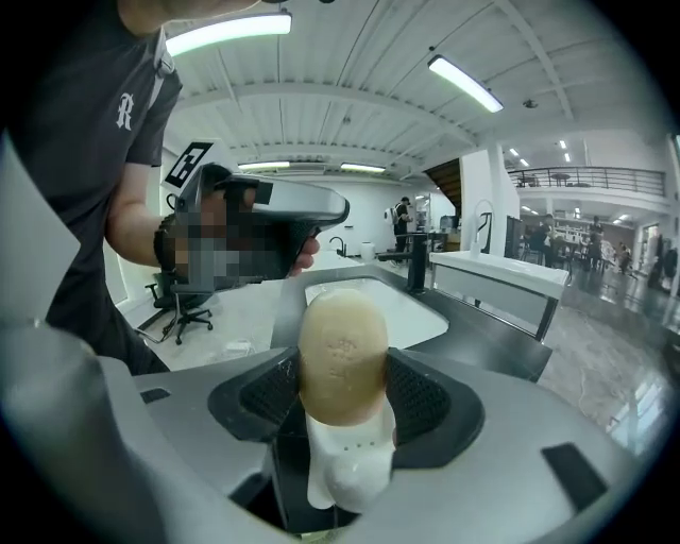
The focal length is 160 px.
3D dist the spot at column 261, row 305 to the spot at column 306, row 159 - 3.4m
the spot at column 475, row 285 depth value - 0.6m
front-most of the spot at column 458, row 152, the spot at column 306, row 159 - the spot at column 458, row 152
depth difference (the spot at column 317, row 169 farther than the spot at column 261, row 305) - 1.7m
